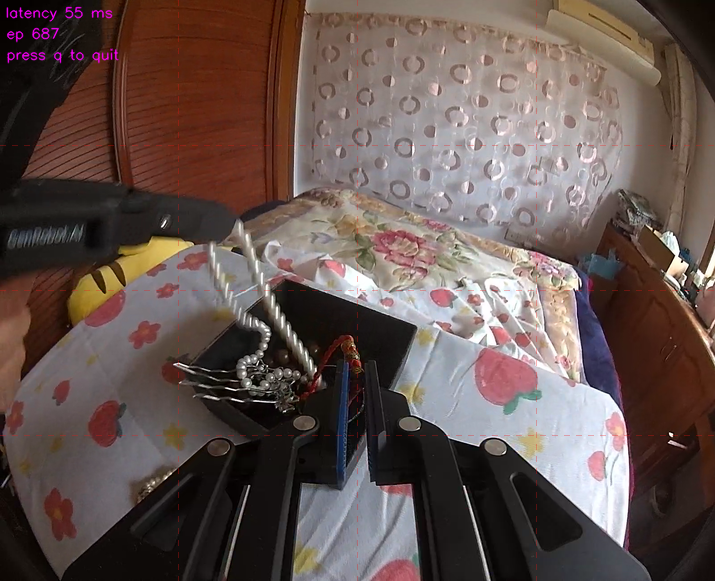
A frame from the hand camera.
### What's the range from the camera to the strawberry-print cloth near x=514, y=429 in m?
Approximately 0.197 metres.

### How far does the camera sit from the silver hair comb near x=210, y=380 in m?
Approximately 0.168 metres.

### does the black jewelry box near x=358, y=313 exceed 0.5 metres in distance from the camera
No.

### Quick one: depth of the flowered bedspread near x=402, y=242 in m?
Approximately 1.045 metres.

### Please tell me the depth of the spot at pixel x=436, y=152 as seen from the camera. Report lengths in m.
Approximately 1.628 metres.

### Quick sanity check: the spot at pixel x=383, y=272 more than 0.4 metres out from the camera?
Yes.

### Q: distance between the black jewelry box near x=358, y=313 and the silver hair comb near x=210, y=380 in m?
Approximately 0.126 metres.

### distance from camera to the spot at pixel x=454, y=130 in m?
Approximately 1.485 metres.

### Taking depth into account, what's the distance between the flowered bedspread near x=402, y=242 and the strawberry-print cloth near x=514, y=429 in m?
Approximately 0.917 metres.

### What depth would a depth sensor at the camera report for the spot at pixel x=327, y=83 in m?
Approximately 1.577 metres.

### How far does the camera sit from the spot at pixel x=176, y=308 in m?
Approximately 0.282 metres.

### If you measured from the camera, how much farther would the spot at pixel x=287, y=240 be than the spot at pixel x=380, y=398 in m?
Approximately 0.806 metres.

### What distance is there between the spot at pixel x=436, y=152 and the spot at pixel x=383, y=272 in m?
Approximately 1.294 metres.

